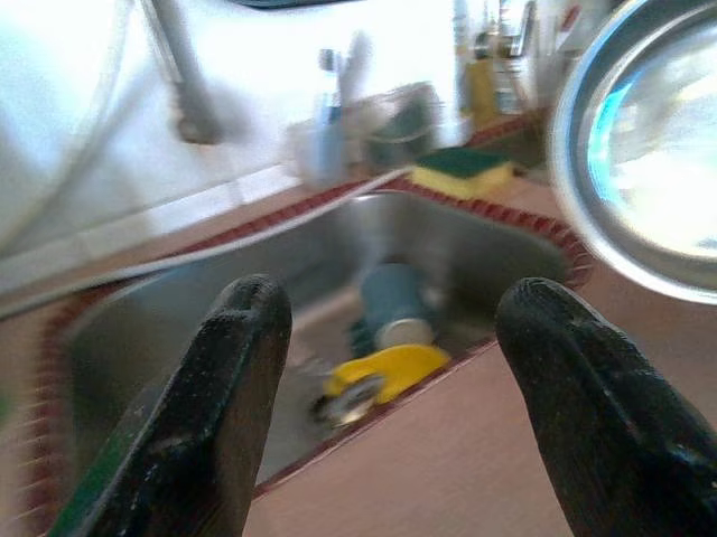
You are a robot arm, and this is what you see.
How far does the camera sit from the point at x=483, y=55? Give it in cm. Answer: The depth is 70.3 cm.
Tell which is farther away: the point at x=359, y=148 or the point at x=343, y=369. Answer: I think the point at x=359, y=148.
Along the viewing direction, how far away is the point at x=142, y=133? Give it in cm. Answer: 49.3 cm or so.
